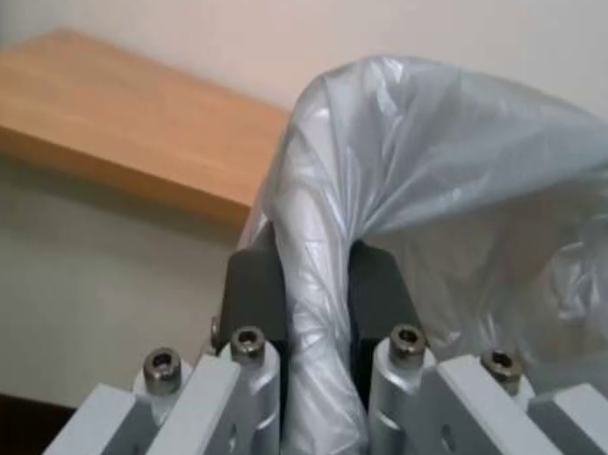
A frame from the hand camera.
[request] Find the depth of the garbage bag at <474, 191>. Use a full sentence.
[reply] From the lens, the garbage bag at <474, 191> is about 13 cm away.
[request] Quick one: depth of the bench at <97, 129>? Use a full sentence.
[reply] From the lens, the bench at <97, 129> is about 28 cm away.
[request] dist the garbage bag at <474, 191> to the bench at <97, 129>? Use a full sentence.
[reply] Taking depth into account, the garbage bag at <474, 191> and the bench at <97, 129> are 25 cm apart.
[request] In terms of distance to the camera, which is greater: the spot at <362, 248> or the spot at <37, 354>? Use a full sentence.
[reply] Given the spot at <362, 248> and the spot at <37, 354>, the farther one from the lens is the spot at <37, 354>.
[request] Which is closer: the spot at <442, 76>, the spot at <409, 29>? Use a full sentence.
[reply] Comparing the spot at <442, 76> with the spot at <409, 29>, the nearer to the camera is the spot at <442, 76>.
